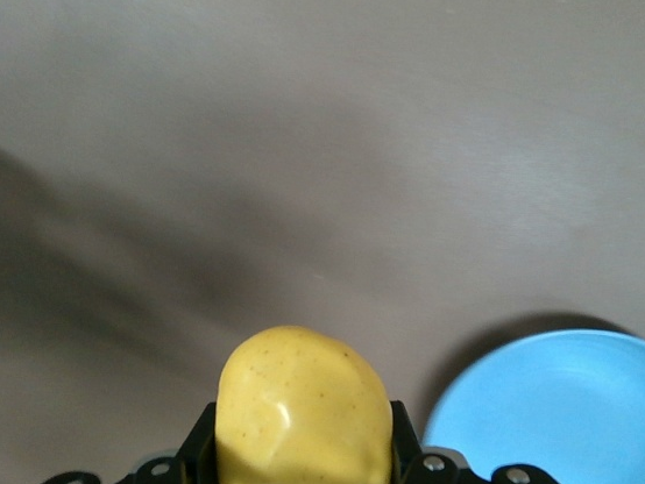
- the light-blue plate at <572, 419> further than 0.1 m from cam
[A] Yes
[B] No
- A
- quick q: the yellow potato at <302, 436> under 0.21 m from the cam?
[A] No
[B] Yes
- B
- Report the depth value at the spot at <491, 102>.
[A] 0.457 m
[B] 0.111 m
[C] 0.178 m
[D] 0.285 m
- D
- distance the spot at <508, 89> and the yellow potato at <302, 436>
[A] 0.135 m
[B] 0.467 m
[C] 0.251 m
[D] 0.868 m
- C
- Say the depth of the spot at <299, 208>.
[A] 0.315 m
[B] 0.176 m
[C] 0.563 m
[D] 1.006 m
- A
